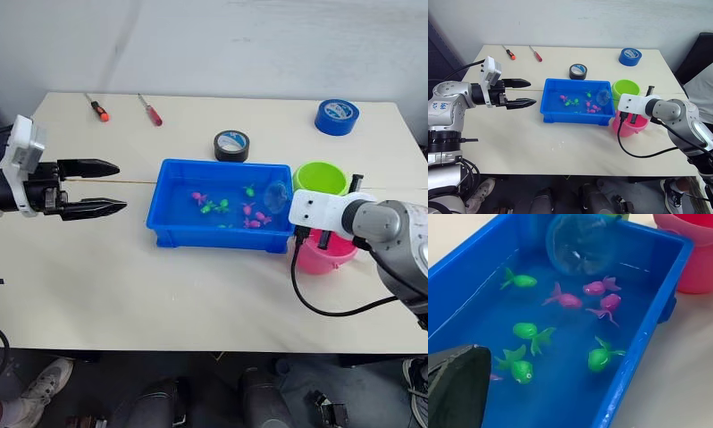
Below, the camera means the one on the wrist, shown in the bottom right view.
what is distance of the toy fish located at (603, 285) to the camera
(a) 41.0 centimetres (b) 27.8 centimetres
a
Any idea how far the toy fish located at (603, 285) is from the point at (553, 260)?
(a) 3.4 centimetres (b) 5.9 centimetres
b
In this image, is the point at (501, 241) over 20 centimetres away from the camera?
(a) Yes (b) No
a
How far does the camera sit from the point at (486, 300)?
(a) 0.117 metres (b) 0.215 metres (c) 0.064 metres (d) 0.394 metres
d
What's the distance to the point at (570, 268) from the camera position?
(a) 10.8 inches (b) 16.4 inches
b
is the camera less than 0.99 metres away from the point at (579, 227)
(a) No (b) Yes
b
